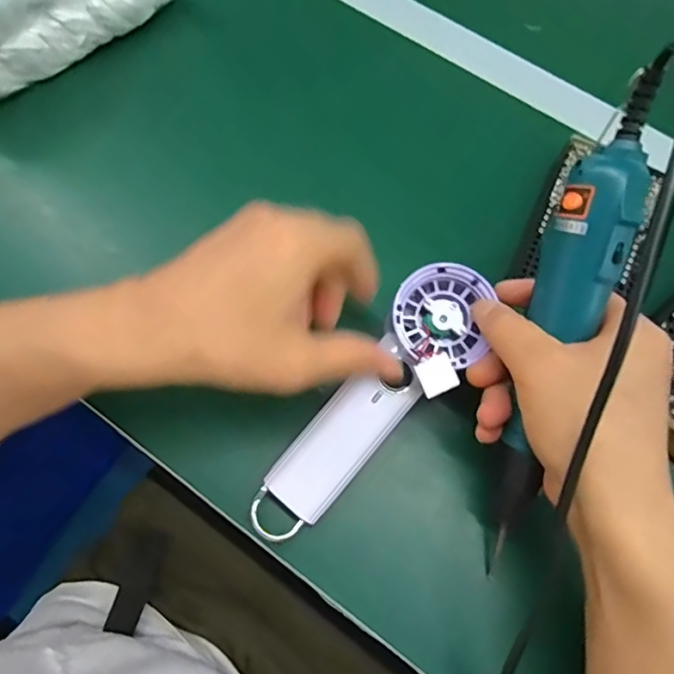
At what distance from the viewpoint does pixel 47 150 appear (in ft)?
1.31

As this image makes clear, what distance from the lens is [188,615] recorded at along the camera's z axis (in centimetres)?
41.1

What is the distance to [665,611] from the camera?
20.4cm

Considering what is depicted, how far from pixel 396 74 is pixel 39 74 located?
12.79 inches

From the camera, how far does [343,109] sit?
19.69 inches

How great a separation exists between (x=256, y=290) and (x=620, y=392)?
168mm

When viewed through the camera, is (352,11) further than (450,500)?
Yes

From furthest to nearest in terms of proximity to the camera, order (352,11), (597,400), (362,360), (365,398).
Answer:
(352,11), (365,398), (362,360), (597,400)

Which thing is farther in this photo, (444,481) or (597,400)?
(444,481)

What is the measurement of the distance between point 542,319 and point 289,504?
0.575 feet

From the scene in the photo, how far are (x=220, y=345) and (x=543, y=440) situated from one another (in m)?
0.16

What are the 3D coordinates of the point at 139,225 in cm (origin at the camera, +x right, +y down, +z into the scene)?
(-17.2, -9.7, 43.1)

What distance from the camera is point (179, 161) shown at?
0.44m

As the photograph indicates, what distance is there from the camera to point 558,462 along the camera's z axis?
0.745 feet

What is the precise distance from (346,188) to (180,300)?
365 millimetres

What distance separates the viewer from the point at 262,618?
417 mm

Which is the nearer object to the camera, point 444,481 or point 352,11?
point 444,481

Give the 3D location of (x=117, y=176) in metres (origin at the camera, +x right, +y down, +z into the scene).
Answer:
(-0.181, -0.132, 0.408)

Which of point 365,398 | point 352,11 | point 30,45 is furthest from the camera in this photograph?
point 352,11

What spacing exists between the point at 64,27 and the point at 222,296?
1.053 ft

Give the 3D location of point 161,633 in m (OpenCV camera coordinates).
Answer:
(-0.142, 0.240, 0.400)

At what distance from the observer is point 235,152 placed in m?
0.46

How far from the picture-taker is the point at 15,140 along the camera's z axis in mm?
402
